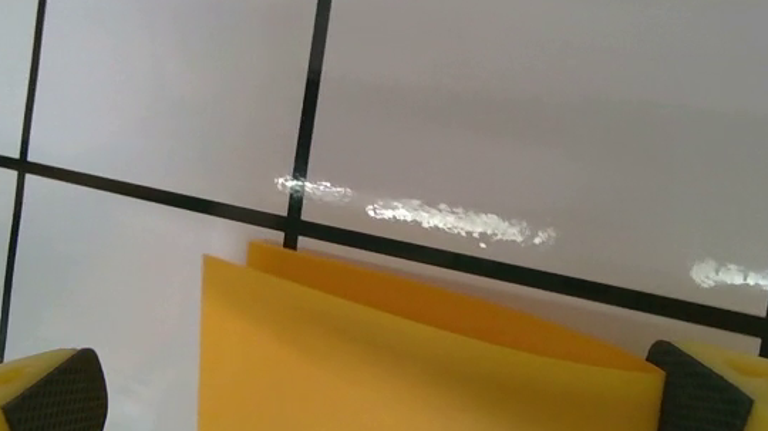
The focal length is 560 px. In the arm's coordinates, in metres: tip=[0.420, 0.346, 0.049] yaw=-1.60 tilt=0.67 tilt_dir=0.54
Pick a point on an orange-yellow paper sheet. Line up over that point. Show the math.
Orange-yellow paper sheet: at (357, 383)
Where the gripper would land: (422, 340)
Offset right in the image ≈ -0.016 m
Offset up in the image ≈ -0.010 m
Image right, in the arm's axes = (cos(yaw), sin(yaw)) = (cos(-1.60), sin(-1.60)) = (-0.029, -1.000)
Image up, in the arm's axes = (-sin(yaw), cos(yaw)) = (1.000, -0.029)
Move = offset right · image right + offset up · image up = -0.016 · (-0.029, -1.000) + (-0.010) · (1.000, -0.029) = (-0.010, 0.016) m
Target = tip + move = (0.420, 0.346) + (-0.010, 0.016) = (0.410, 0.362) m
Distance to move = √((-0.010)² + 0.016²) = 0.019 m
Lined up to begin with (within 0.02 m)? 0.019 < 0.02, so yes
